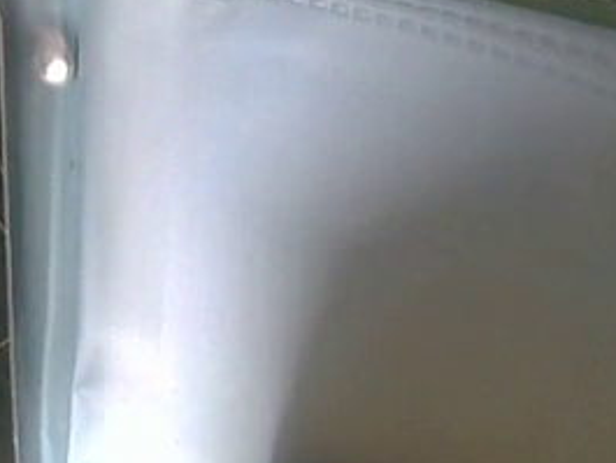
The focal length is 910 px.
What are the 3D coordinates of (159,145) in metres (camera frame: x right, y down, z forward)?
(-0.015, -0.009, 0.090)

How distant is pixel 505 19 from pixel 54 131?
0.157 feet

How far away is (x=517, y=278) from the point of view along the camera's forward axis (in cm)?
8.2

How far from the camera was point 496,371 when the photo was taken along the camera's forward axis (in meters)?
0.09

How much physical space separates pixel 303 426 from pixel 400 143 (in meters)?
0.03

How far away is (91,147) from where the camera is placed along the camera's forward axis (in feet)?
0.31

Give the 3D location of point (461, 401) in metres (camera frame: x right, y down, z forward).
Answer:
(0.014, 0.016, 0.088)

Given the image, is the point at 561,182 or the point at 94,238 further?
the point at 94,238

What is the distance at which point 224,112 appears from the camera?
8.6 cm

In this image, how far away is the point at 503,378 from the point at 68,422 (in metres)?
0.05

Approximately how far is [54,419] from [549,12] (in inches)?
2.83

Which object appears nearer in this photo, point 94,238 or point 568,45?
point 568,45

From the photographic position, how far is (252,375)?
0.10m

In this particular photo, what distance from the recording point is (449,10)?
76mm

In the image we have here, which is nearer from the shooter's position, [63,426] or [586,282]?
[586,282]

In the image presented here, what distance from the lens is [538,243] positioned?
3.14 inches

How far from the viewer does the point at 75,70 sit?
0.299 ft

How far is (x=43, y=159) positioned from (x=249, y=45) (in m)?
0.03

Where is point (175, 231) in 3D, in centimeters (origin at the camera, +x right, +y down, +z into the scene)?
(-1.4, 0.0, 9.3)

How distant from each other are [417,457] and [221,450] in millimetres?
22

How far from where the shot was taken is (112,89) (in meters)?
0.09
